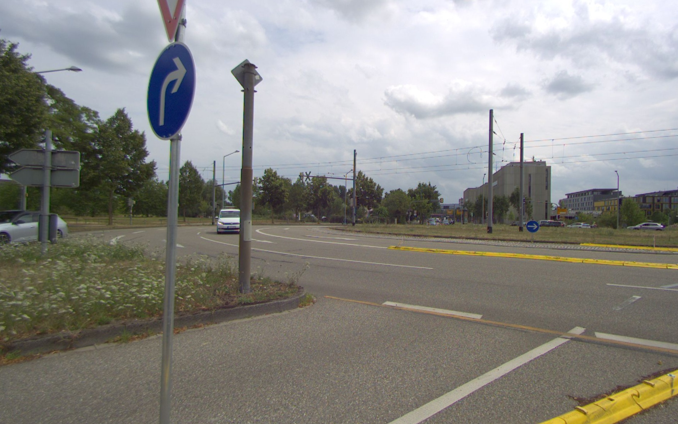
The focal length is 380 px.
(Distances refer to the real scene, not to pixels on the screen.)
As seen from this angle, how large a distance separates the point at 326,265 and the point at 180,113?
7.42 meters

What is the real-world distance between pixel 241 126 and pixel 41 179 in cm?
796

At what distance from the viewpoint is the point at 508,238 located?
17.6m

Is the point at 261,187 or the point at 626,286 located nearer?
the point at 626,286

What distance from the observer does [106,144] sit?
34252 mm

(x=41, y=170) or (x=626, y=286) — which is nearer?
(x=626, y=286)

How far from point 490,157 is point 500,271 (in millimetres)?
20688

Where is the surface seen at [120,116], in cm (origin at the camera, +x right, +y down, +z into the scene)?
(-2192, -928, 3801)

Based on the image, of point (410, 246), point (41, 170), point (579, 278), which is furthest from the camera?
point (410, 246)

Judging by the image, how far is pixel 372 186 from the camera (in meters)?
73.8

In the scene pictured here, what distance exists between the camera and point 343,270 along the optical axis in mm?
8976

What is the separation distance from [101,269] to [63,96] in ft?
126

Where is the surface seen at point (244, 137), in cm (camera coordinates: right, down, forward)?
(-158, -119, 627)

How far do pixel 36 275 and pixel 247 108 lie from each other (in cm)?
463

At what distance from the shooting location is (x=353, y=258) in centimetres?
1098

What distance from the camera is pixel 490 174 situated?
27.2 meters

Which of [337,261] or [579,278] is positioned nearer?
[579,278]

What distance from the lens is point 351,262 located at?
32.7 feet

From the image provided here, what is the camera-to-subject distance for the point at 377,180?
75818mm

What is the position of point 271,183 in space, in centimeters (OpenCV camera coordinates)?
(-1115, -461, 6277)

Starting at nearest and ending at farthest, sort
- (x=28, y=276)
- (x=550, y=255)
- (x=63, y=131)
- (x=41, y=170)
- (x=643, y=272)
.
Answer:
(x=28, y=276) < (x=643, y=272) < (x=41, y=170) < (x=550, y=255) < (x=63, y=131)

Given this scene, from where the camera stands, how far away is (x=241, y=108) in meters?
6.25

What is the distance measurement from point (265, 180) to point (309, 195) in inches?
394
